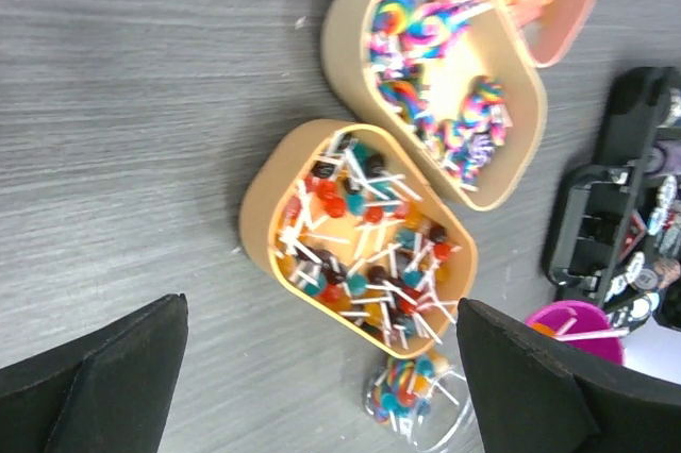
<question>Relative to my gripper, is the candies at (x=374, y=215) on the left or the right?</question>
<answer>right</answer>
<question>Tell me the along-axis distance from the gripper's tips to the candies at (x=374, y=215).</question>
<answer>0.130 meters</answer>
